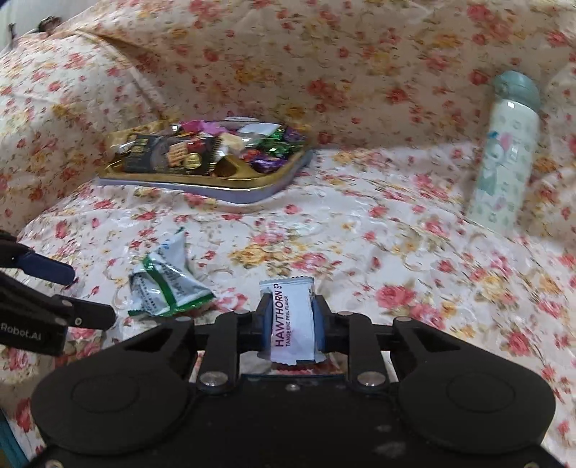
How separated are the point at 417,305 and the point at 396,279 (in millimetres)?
28

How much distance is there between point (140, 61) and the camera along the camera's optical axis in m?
0.376

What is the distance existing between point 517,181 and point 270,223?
0.871 ft

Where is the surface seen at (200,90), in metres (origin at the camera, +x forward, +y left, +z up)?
(0.413, 0.171, 0.264)

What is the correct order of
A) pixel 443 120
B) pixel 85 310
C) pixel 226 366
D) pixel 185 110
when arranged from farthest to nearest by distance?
1. pixel 185 110
2. pixel 443 120
3. pixel 85 310
4. pixel 226 366

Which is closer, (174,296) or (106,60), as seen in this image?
(174,296)

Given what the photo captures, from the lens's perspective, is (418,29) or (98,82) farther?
(98,82)

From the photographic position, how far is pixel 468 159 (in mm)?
295

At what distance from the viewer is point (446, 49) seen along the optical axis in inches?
8.53

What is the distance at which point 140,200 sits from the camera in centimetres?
28.2

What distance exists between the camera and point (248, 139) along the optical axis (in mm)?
324

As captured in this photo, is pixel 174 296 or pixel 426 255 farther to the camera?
pixel 426 255

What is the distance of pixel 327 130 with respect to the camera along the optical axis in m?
0.387

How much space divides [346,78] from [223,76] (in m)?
0.199

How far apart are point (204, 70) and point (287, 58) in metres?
0.157

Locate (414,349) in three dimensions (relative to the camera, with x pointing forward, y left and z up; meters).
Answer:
(0.067, -0.034, -0.032)

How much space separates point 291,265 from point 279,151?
16.0 cm

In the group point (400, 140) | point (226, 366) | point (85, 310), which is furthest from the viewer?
point (400, 140)

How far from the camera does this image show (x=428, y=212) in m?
0.249

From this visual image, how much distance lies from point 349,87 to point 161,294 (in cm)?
32.8

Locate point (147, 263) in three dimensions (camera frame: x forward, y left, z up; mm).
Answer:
(152, 94, -17)

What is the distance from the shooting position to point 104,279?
0.615 ft

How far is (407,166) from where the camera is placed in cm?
34.9
